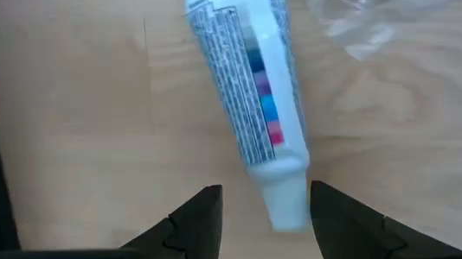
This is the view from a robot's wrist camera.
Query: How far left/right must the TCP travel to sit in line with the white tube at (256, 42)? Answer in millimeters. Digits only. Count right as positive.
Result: -5
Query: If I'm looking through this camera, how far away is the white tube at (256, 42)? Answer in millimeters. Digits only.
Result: 75
